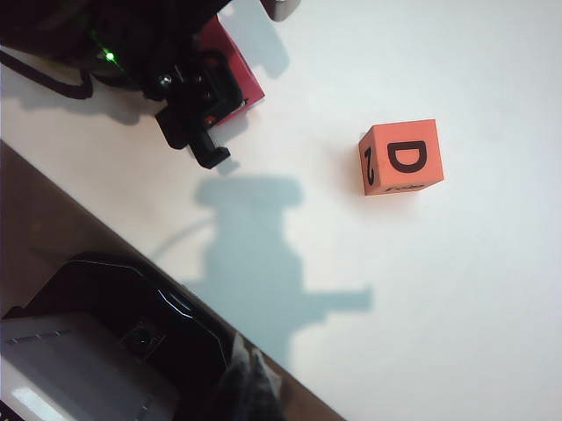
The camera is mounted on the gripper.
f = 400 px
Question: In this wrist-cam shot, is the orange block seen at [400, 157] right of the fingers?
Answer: yes

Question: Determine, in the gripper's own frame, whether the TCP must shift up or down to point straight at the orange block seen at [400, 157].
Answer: down

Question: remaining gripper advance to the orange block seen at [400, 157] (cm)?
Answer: 23.2

